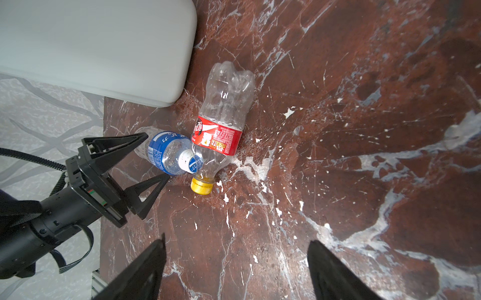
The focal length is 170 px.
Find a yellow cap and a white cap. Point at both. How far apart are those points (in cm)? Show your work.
Yellow cap: pixel (203, 188), depth: about 22.6 cm
White cap: pixel (188, 164), depth: about 24.1 cm
Difference across the image: about 3.8 cm
Depth difference = 24.1 - 22.6 = 1.5 cm
Distance = sqrt(difference across the image^2 + depth difference^2) = sqrt(3.8^2 + 1.5^2) = 4.1 cm
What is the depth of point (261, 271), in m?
0.209
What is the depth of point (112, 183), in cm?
26.5
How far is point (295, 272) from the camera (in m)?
0.185
